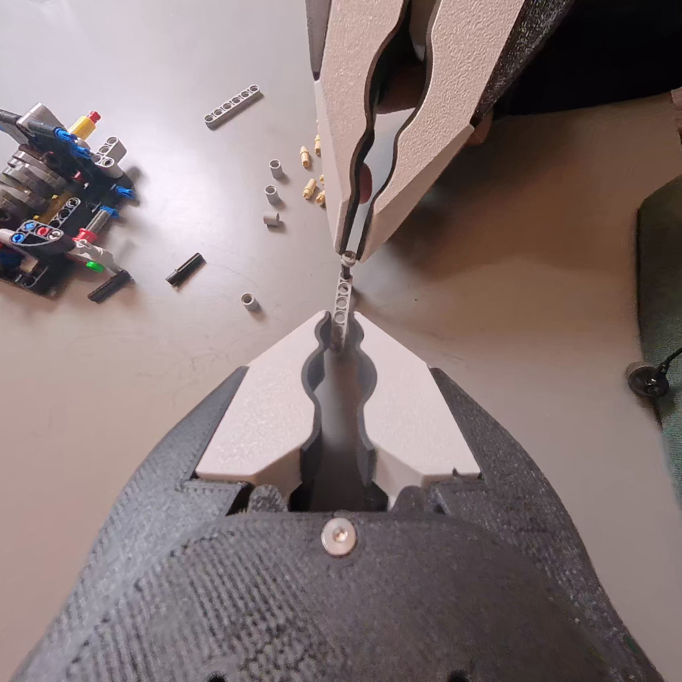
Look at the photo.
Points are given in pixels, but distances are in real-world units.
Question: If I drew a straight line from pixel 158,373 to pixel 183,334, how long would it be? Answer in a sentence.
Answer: A straight line from pixel 158,373 to pixel 183,334 would be 2.4 centimeters long.

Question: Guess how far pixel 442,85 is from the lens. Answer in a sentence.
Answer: Measured from the camera, pixel 442,85 is 10.1 centimeters away.

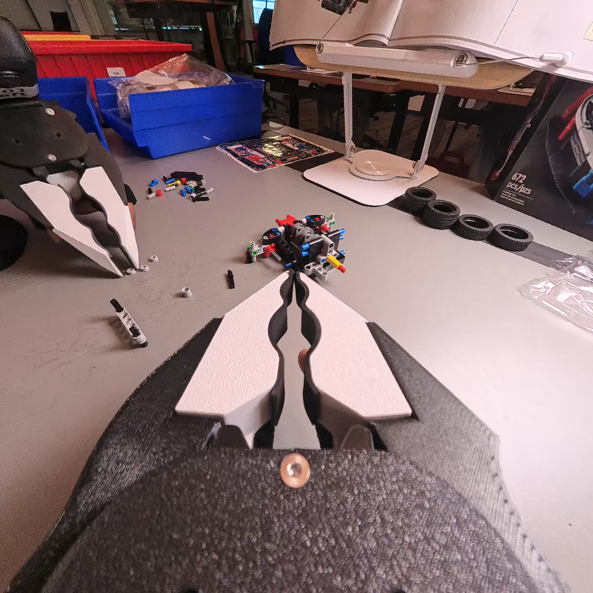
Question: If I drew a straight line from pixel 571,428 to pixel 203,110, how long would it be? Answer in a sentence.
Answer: A straight line from pixel 571,428 to pixel 203,110 would be 66.8 centimeters long.

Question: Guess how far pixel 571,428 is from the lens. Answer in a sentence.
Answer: Measured from the camera, pixel 571,428 is 16.9 centimeters away.

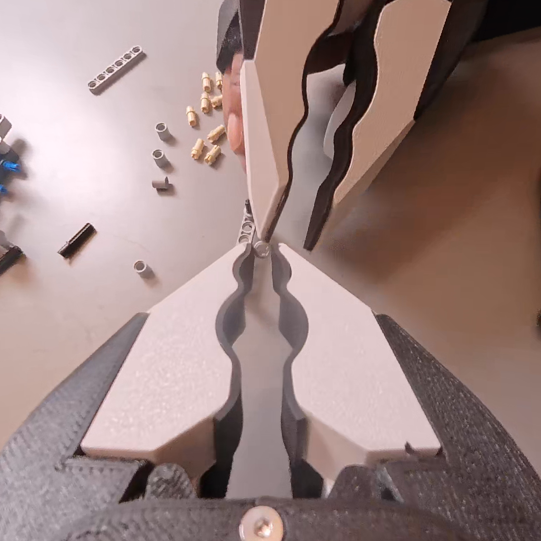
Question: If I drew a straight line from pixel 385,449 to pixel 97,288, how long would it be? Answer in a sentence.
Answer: A straight line from pixel 385,449 to pixel 97,288 would be 17.9 centimeters long.

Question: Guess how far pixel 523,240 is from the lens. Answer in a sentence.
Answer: Measured from the camera, pixel 523,240 is 20.2 centimeters away.

